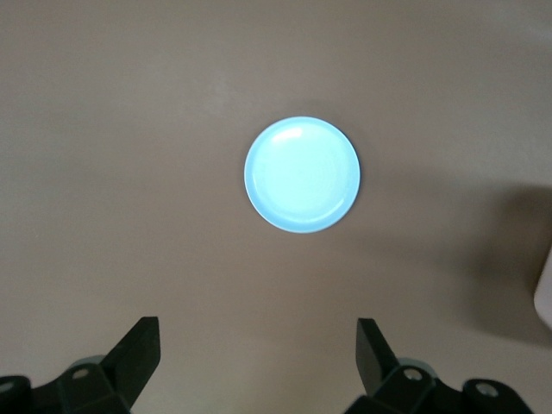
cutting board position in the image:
can't see any cutting board
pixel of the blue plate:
302,175
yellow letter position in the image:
no yellow letter visible
